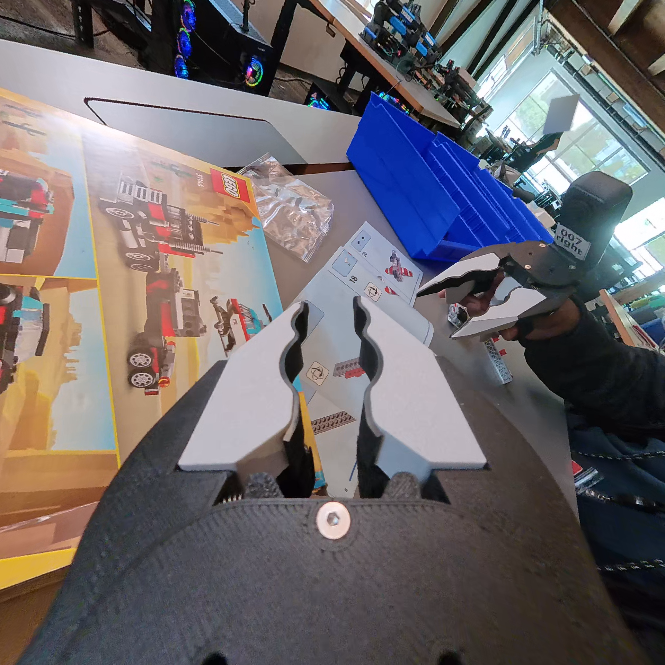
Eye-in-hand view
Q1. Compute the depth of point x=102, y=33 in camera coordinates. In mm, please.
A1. 1509 mm.

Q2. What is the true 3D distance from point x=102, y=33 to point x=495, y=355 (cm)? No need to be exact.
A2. 248 cm.

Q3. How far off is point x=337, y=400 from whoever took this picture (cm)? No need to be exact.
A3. 24 cm.

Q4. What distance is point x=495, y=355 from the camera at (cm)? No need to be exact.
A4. 44 cm.

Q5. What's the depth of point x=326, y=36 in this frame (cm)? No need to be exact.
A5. 302 cm.

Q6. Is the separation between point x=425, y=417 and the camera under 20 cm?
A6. Yep.

